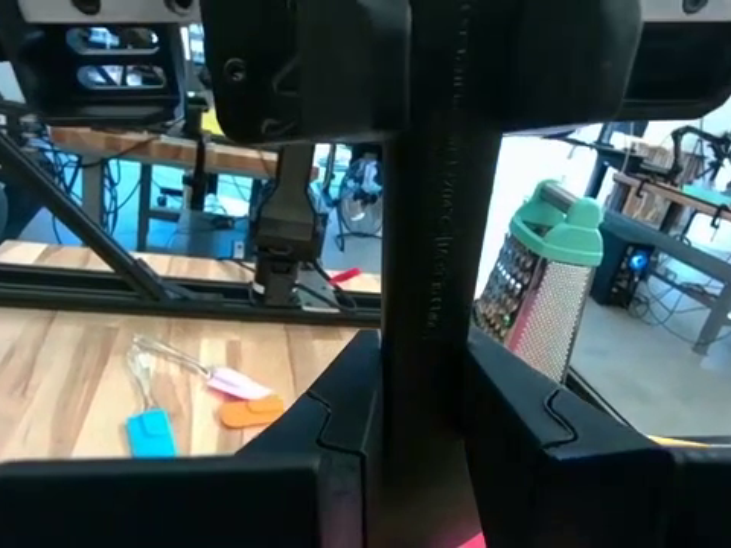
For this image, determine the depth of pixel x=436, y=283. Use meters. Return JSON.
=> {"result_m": 0.081}
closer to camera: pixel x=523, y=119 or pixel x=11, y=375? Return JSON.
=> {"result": "pixel x=523, y=119"}
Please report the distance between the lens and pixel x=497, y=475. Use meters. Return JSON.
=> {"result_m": 0.073}
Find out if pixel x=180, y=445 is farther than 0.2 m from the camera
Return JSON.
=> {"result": true}
